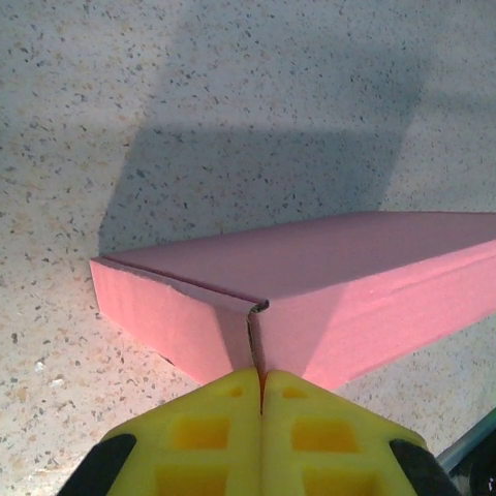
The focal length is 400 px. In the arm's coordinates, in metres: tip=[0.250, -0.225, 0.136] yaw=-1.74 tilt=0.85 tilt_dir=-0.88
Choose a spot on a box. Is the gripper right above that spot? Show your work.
Box: pixel (340, 279)
Going straight down, the gripper lands at: (194, 373)
Offset right in the image ≈ 0.025 m
Offset up in the image ≈ 0.028 m
Image right, in the arm's axes = (cos(yaw), sin(yaw)) = (cos(-1.74), sin(-1.74)) = (-0.168, -0.986)
Image up, in the arm's axes = (-sin(yaw), cos(yaw)) = (0.986, -0.168)
Move = offset right · image right + offset up · image up = 0.025 · (-0.168, -0.986) + 0.028 · (0.986, -0.168) = (0.023, -0.029) m
Target = tip + move = (0.250, -0.225) + (0.023, -0.029) = (0.273, -0.254) m
Distance to move = √(0.023² + (-0.029)²) = 0.037 m
Lined up (within 0.02 m)? 0.037 ≥ 0.02, so no
